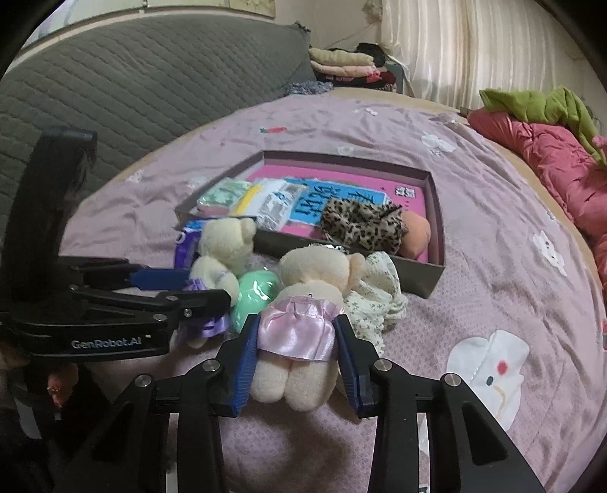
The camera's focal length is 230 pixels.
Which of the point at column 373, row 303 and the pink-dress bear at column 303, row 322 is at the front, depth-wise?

The pink-dress bear

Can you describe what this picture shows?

A black gripper holds a small plush toy above a bed with a pinkish-purple cover, where a shallow box of items and other soft things lie, while another gripper is at the left.

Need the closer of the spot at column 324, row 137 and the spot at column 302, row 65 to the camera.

The spot at column 324, row 137

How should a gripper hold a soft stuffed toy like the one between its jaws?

Squeeze it gently around the middle, just firmly enough that it doesn't slip.

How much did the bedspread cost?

I can't tell from the photo.

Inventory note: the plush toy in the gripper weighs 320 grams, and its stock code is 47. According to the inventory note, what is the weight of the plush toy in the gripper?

The note says it weighs 320 grams.

